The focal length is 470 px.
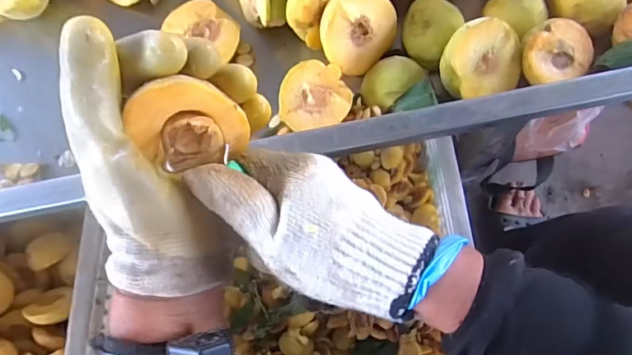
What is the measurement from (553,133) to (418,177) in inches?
7.44

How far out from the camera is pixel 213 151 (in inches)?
10.94

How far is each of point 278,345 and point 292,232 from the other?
363 mm

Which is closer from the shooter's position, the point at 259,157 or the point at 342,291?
the point at 342,291

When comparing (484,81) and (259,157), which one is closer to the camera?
(259,157)

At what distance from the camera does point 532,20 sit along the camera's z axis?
1.232ft

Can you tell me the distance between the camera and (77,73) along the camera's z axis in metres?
0.237

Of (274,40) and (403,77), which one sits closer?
(403,77)

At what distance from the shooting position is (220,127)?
269 mm

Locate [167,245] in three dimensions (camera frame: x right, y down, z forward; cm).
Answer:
(-7.7, 3.7, 26.1)

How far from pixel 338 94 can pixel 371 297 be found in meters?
0.193

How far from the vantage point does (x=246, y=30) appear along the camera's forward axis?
0.464 metres

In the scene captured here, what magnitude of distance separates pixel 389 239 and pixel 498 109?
0.163m

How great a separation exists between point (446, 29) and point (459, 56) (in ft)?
0.124

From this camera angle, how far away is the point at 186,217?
0.266 m

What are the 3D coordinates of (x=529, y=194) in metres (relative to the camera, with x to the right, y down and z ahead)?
(0.353, 0.028, 0.727)

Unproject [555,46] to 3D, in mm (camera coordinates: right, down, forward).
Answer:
(192, -104, 358)

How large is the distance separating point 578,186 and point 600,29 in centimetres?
47.2

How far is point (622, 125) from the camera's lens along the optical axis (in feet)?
2.572

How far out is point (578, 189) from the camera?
2.543ft

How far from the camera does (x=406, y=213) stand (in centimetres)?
62.4

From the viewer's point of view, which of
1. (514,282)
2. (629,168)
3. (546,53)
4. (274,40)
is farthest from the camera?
(629,168)

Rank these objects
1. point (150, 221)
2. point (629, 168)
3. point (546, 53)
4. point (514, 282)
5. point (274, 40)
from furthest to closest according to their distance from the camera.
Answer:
point (629, 168) → point (274, 40) → point (546, 53) → point (150, 221) → point (514, 282)
